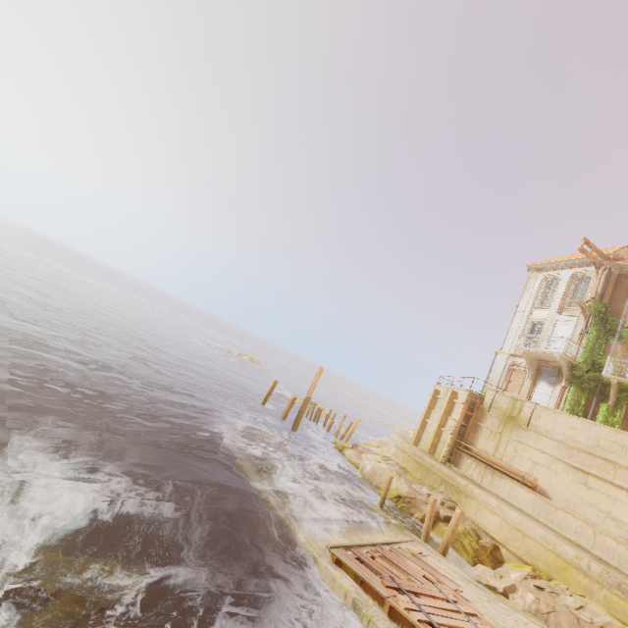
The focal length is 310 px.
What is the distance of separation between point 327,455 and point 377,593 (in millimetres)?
14616

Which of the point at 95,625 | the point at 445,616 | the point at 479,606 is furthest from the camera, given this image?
the point at 479,606

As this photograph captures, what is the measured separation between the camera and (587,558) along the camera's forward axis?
12602 millimetres

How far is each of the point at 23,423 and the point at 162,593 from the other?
829 cm

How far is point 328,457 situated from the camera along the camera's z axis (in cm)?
2242

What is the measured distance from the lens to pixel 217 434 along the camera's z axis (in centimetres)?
1780

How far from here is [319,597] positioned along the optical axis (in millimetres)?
8766

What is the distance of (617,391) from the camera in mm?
18922

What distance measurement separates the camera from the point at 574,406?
66.5 ft

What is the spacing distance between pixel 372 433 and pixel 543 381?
2917 centimetres

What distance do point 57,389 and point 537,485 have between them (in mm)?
24441

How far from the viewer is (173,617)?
21.8 feet

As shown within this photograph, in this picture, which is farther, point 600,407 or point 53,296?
point 53,296

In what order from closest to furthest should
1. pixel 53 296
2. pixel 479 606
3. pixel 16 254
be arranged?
pixel 479 606
pixel 53 296
pixel 16 254

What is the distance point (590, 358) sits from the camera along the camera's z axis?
20891 millimetres

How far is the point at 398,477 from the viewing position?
18.8 m

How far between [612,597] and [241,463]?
14945 millimetres

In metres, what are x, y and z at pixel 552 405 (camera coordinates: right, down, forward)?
(16.32, 6.27, 21.45)

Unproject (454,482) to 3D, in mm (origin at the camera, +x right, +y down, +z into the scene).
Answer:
(8044, 9613, 17938)

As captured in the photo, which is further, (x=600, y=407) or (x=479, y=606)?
(x=600, y=407)

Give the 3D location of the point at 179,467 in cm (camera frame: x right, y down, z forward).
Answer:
(-558, 635, 1298)

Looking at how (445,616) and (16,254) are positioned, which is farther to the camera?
(16,254)

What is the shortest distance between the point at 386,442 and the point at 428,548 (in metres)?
13.0
